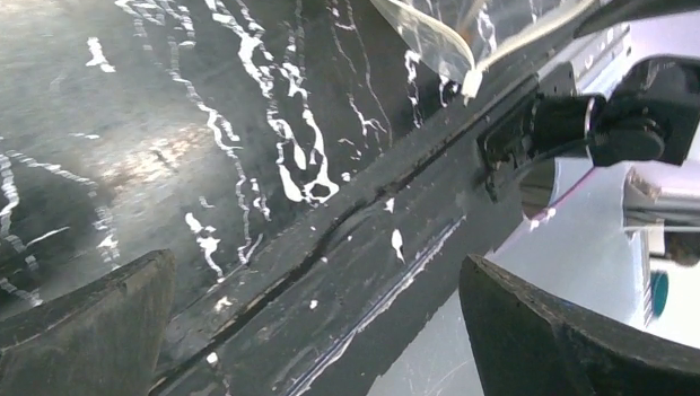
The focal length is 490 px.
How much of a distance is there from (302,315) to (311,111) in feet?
0.436

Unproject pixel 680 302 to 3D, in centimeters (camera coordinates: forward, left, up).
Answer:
(239.6, -157.6, -50.4)

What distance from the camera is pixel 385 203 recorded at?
14.62 inches

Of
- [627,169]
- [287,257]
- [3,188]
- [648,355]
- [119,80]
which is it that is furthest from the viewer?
[627,169]

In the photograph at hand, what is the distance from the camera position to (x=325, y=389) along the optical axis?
33.8cm

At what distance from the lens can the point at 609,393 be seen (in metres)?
0.074

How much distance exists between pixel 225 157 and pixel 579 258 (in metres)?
0.544

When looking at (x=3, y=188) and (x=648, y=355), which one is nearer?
(x=648, y=355)

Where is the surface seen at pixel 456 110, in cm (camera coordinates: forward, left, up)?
(42.3, -9.0, 7.5)

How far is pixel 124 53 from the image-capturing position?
0.730 feet

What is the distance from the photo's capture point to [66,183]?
209 mm

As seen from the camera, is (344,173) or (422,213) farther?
(422,213)

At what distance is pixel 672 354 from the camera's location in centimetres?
7.5

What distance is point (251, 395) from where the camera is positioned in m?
0.295

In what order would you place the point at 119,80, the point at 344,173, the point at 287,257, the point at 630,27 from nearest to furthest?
the point at 119,80
the point at 287,257
the point at 344,173
the point at 630,27

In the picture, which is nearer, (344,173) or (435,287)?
(344,173)

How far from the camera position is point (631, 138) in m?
0.415

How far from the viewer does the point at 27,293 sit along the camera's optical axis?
20.2 cm

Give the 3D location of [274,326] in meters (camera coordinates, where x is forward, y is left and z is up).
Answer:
(0.306, 0.048, -0.082)

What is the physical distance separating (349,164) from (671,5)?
206 mm

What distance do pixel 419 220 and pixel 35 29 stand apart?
0.293 meters

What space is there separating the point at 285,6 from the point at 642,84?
306 millimetres
